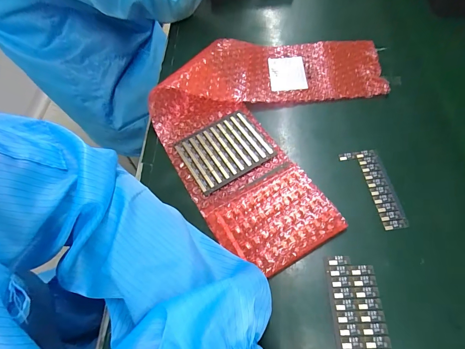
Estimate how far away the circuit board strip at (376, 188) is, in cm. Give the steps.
Opposite edges: (355, 152), (404, 228)
True size ≈ 10.0 cm
Size in the image = √((404 − 355)² + (228 − 152)²) = 90 px
Focal length ≈ 290 px
Depth = focal length × true size ÷ size in the image = 290 × 10.0 ÷ 90 = 32.2 cm
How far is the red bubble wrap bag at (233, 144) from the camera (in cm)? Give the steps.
Opposite edges: (149, 95), (387, 94)
True size ≈ 29.4 cm
Size in the image = √((387 − 149)² + (95 − 94)²) = 238 px
Depth = focal length × true size ÷ size in the image = 290 × 29.4 ÷ 238 = 35.8 cm
